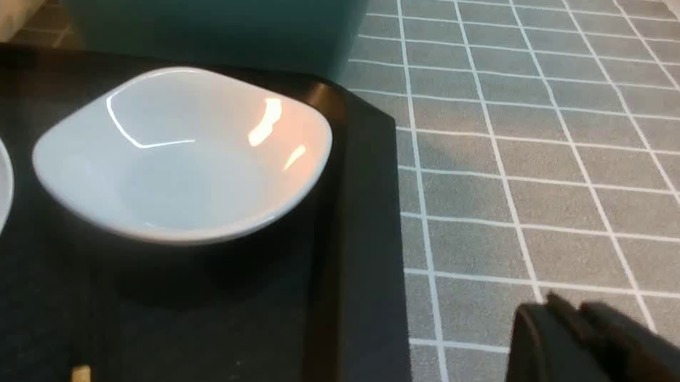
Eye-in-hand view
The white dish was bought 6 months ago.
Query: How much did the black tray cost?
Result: I can't tell what the tray cost from the photo.
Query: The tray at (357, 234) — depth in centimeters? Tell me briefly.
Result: The tray at (357, 234) lies at roughly 28.6 cm from the camera.
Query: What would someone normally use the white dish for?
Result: It is normally used for holding or serving food.
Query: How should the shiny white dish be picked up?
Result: Grip it gently but securely by its rim, since it may be breakable and slippery.
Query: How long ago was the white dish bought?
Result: 6 months ago
